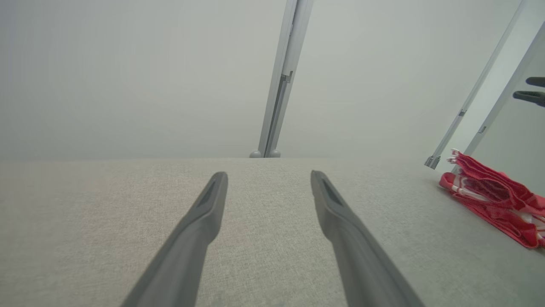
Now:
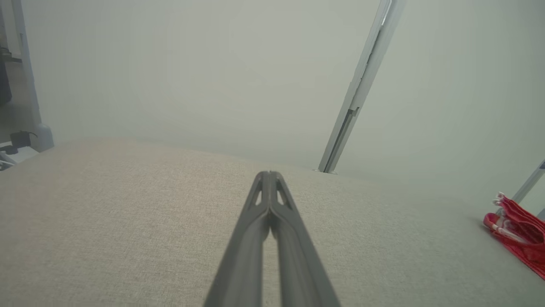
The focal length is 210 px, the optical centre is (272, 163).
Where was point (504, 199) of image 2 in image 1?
[460, 156]
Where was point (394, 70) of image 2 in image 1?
[327, 21]
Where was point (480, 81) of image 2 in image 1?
[411, 31]
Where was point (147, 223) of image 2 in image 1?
out of view
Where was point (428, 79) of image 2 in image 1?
[363, 32]
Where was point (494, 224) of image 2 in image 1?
[453, 185]
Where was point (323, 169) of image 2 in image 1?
[264, 146]
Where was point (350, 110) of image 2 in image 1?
[283, 75]
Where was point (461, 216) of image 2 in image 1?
[417, 180]
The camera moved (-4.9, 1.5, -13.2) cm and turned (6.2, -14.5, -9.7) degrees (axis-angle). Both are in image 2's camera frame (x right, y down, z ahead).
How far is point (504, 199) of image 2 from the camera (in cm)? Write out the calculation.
In image 1: (460, 156)
Lens distortion: too large to triangulate
Estimated depth ≈ 41.7 cm
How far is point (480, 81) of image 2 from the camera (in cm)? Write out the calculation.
In image 1: (411, 31)
Lens distortion: too large to triangulate
Estimated depth ≈ 71.0 cm
